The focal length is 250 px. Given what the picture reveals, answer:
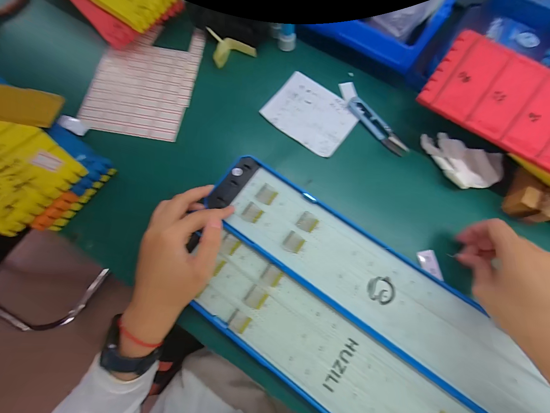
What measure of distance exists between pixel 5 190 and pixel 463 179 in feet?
1.68

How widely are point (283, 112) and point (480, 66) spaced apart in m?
0.22

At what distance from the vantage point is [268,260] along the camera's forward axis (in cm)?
27.5

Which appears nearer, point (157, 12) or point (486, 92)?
point (486, 92)

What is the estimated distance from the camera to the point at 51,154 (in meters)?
0.27

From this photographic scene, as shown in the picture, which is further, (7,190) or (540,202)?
(540,202)

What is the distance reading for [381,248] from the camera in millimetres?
282

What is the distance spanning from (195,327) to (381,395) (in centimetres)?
19.8

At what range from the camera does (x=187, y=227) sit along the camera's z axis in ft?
0.78

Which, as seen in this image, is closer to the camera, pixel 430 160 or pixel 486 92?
pixel 486 92

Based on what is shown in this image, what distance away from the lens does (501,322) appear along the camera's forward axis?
218mm

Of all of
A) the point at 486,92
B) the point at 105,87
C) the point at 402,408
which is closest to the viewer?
the point at 402,408

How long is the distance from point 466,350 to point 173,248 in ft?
1.03

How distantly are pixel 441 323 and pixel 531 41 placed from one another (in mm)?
350

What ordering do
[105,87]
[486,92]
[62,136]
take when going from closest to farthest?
[486,92], [62,136], [105,87]

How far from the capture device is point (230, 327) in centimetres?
25.3

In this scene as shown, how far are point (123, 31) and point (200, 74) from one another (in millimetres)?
109

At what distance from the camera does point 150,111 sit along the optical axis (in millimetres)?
333

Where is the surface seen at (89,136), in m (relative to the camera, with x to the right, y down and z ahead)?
(-0.240, -0.091, 0.318)

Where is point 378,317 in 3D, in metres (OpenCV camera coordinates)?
(0.111, 0.119, 0.263)

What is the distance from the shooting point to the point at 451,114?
10.71 inches

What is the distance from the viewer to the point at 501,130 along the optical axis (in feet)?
0.87

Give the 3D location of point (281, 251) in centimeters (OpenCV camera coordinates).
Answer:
(0.7, 5.1, 28.0)
